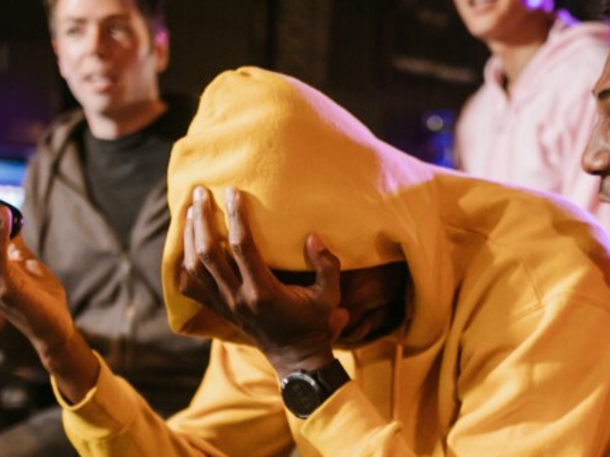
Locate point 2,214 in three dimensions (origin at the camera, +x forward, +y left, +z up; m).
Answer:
(1.35, 0.37, 0.01)

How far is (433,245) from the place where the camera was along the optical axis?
1.19 m

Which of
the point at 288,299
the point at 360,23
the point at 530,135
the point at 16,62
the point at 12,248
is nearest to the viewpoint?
the point at 288,299

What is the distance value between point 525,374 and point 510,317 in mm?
80

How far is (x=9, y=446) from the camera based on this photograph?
1886 millimetres

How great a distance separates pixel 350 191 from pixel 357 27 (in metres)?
4.19

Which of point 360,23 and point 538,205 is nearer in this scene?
point 538,205

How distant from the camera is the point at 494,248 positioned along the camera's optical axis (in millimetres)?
1208

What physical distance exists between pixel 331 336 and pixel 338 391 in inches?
2.8

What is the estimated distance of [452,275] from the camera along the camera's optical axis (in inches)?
47.6

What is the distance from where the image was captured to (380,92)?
17.4ft

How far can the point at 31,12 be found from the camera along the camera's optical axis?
435cm

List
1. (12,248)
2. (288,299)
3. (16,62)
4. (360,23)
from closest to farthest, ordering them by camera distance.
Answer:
1. (288,299)
2. (12,248)
3. (16,62)
4. (360,23)

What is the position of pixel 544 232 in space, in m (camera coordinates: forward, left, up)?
(1.21, -0.27, -0.01)

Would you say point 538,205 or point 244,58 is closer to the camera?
point 538,205

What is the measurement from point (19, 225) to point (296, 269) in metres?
0.47

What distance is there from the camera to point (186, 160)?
1.22 meters

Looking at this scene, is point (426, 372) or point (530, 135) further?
point (530, 135)

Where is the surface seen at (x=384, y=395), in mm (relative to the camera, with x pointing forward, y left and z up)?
(1258, -95, -201)

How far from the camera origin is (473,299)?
3.91ft

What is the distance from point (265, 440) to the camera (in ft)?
4.80

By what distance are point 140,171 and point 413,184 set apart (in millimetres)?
1001

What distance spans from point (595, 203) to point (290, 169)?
3.37 ft
